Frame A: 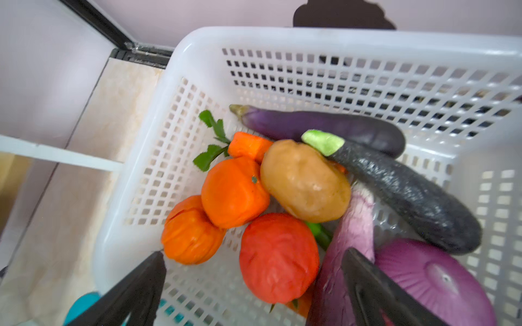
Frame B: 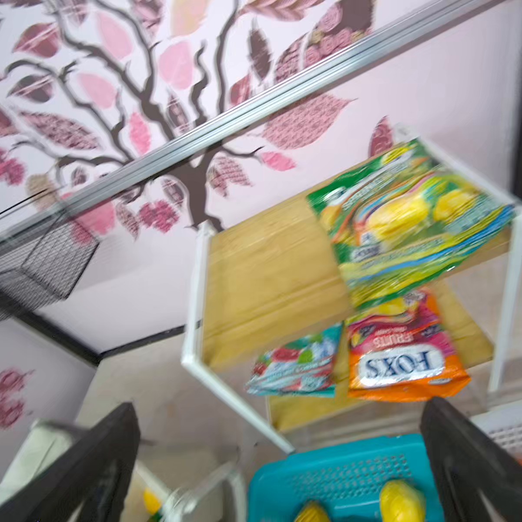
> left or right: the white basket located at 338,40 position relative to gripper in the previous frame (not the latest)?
Right.
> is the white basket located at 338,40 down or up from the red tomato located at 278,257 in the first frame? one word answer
Up.
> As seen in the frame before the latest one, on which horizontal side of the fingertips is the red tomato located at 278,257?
Right.
